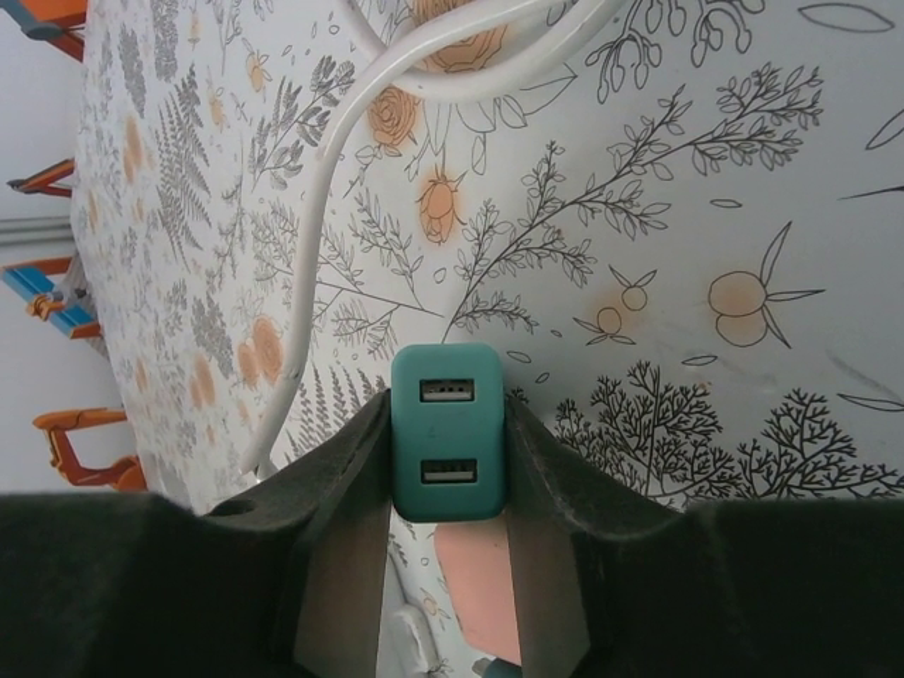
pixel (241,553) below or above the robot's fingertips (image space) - Below.
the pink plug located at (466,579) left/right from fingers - 0.5 centimetres to the right.
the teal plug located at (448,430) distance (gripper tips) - 2.6 centimetres.
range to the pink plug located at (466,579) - 15.3 centimetres.
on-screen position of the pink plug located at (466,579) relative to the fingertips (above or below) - Below.
